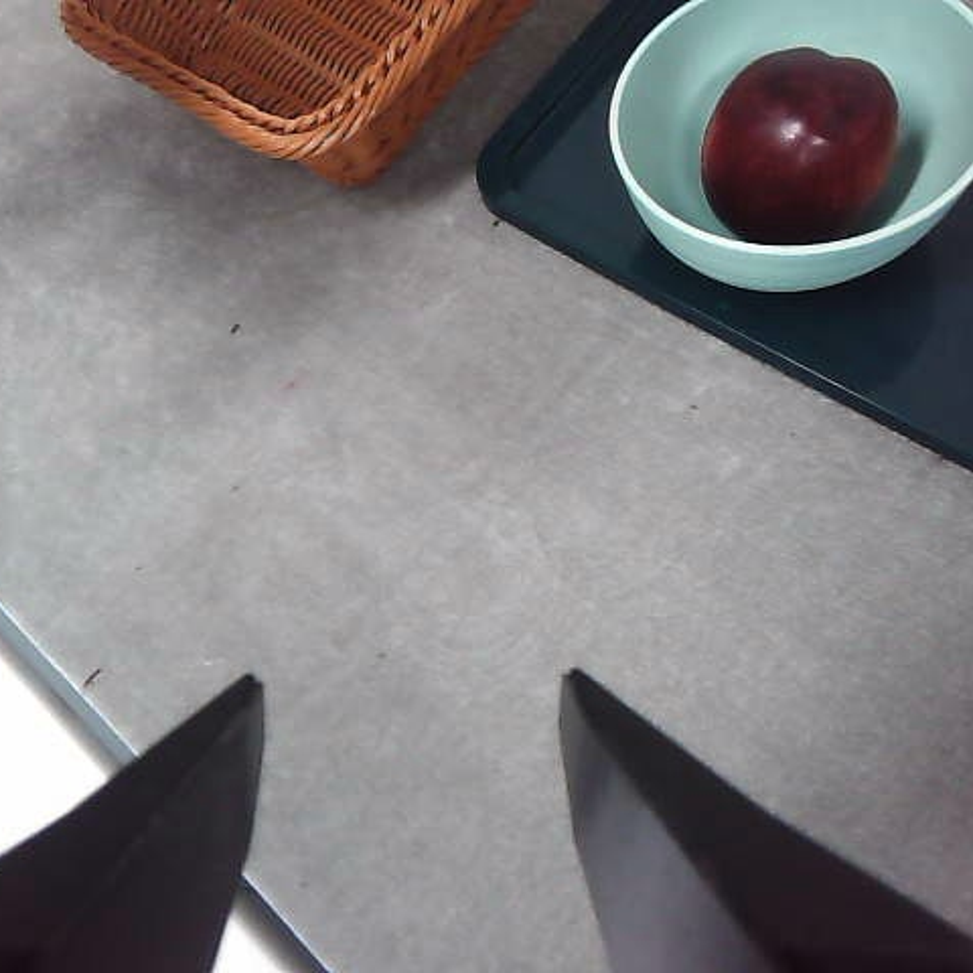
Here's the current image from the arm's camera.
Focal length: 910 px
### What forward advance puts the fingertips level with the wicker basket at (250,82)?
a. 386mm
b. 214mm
a. 386mm

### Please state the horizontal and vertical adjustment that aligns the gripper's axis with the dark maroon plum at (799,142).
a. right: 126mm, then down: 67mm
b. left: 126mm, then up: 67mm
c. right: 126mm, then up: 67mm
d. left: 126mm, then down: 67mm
c. right: 126mm, then up: 67mm

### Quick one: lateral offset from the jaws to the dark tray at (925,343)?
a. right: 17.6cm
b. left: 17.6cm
a. right: 17.6cm

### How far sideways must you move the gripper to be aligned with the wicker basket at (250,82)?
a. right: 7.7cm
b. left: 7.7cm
b. left: 7.7cm

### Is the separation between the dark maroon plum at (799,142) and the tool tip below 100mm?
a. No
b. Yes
a. No

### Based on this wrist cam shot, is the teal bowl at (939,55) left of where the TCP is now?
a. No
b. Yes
a. No

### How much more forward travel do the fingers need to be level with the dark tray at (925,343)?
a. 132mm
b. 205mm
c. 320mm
b. 205mm

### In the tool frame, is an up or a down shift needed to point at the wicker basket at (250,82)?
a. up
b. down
a. up

